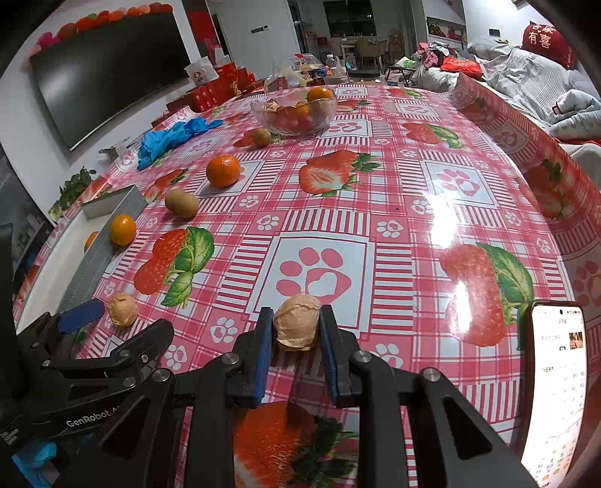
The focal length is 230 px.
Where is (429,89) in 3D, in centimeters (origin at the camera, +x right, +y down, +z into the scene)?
(124.0, -153.6, 143.2)

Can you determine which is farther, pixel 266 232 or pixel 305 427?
pixel 266 232

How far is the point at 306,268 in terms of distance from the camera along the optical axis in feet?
0.50

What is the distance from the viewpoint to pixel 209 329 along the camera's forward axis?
0.14 m

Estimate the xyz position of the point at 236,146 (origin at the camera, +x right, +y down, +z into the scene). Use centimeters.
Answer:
(-8.7, -16.5, 31.1)

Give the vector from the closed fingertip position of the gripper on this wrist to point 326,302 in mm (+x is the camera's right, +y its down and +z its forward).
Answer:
(17, -9, 5)

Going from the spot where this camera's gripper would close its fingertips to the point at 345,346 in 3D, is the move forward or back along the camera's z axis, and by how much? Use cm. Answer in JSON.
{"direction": "back", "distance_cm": 4.5}

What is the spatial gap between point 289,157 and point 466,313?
237mm

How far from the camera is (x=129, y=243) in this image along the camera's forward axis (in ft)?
0.73

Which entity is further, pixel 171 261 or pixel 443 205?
pixel 171 261

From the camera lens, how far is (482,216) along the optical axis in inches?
5.72

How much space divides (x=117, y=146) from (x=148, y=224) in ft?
6.16

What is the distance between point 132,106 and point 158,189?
2.18m

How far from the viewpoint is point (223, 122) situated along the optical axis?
17.10 inches

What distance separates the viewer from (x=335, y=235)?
16.4cm

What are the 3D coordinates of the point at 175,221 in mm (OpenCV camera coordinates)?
(-128, -38, 223)

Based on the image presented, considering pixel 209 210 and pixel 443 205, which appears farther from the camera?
pixel 209 210

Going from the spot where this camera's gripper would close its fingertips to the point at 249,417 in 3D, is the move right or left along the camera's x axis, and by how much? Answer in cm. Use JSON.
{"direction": "left", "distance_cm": 2.5}

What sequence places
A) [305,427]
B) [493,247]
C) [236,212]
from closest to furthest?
[305,427]
[493,247]
[236,212]

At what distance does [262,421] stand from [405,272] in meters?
0.12

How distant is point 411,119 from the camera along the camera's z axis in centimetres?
28.2

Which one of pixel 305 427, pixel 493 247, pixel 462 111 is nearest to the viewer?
pixel 305 427

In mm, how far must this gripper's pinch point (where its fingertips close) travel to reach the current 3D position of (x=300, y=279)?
29

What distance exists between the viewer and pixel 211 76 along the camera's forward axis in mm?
1704

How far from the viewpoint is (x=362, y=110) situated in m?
0.33

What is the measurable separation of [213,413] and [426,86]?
254.2 centimetres
